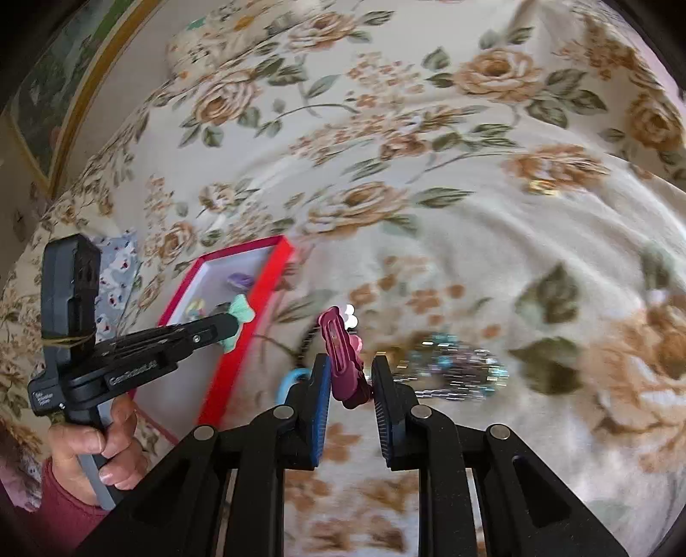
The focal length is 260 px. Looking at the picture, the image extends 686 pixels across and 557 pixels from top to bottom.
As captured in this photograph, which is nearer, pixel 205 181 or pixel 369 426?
pixel 369 426

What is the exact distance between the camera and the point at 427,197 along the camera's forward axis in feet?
0.916

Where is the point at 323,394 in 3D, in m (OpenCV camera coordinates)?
(-0.009, 0.035, 0.088)

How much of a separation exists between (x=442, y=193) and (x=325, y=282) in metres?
0.167

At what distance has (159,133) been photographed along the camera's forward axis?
1.494ft

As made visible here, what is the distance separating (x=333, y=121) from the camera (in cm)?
44.8

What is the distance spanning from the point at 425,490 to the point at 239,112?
0.654 metres

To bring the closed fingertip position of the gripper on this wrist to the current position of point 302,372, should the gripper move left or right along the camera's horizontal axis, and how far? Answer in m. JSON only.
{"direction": "left", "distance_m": 0.040}

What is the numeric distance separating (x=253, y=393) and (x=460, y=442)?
0.684ft

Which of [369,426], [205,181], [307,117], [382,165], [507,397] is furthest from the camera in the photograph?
[205,181]

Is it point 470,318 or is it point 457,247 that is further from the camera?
point 457,247

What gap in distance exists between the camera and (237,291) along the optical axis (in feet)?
1.137

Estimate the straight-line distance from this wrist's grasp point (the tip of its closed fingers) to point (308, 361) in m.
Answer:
0.105

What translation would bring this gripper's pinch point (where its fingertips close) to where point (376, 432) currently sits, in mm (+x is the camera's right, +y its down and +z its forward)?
(17, 55, 27)

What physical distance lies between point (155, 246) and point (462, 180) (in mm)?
788

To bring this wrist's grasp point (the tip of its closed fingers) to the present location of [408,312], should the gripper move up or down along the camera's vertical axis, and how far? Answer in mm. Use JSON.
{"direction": "up", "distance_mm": 21}

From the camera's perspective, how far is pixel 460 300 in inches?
7.52

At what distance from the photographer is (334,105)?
0.429 metres

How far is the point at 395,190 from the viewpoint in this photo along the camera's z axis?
1.032 ft

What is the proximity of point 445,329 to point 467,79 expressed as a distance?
48.0 cm

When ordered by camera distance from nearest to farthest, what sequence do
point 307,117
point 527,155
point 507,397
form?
1. point 507,397
2. point 527,155
3. point 307,117

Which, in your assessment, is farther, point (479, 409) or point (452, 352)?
point (452, 352)

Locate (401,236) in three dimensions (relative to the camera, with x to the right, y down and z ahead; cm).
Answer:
(5.4, -5.8, 26.1)

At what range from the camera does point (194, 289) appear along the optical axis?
1.370 feet

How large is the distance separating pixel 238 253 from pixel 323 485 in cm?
35.7

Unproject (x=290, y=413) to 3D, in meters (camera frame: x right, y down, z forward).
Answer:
(-0.018, 0.038, 0.075)

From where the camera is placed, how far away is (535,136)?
27.0 cm
